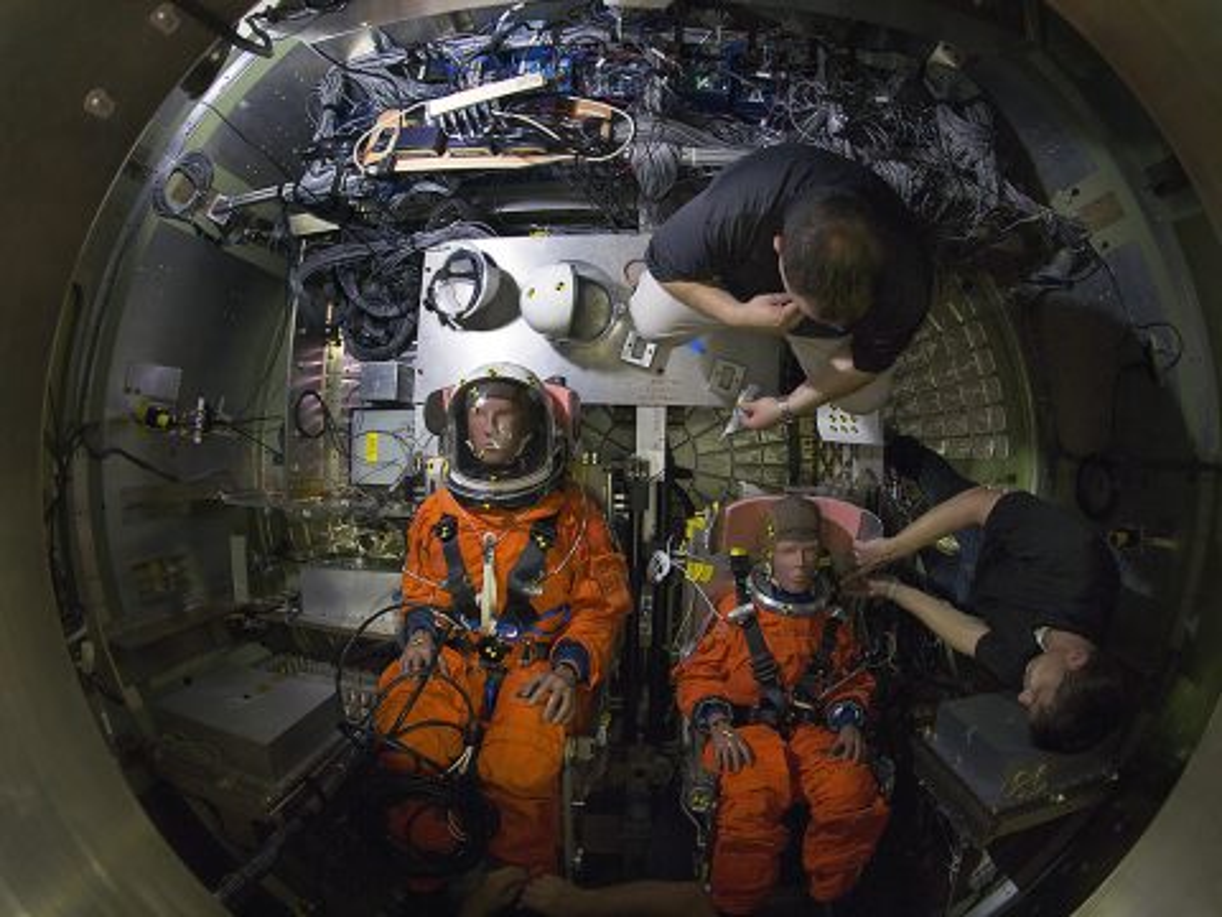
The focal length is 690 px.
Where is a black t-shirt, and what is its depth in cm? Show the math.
Pixel: (759, 217)
Endpoints: (686, 205), (930, 286)
Span in the image = sqrt((930 - 686)^2 + (286 - 205)^2) = 257 px
Physical span ≈ 56.4 cm
Depth = focal length * physical span / span in the image = 690 * 56.4 / 257 = 151.4 cm
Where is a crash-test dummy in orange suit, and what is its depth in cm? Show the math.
Pixel: (512, 599)
Endpoints: (497, 859), (512, 365)
Span in the image = sqrt((512 - 497)^2 + (859 - 365)^2) = 494 px
Physical span ≈ 135.7 cm
Depth = focal length * physical span / span in the image = 690 * 135.7 / 494 = 189.5 cm
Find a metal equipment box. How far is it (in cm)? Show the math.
Pixel: (1004, 770)
Endpoints: (915, 747), (1106, 793)
Span in the image = sqrt((1106 - 915)^2 + (793 - 747)^2) = 196 px
Physical span ≈ 39.3 cm
Depth = focal length * physical span / span in the image = 690 * 39.3 / 196 = 138.4 cm
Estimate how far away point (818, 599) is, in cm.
188.6
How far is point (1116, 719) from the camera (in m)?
1.28
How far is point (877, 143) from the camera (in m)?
1.90
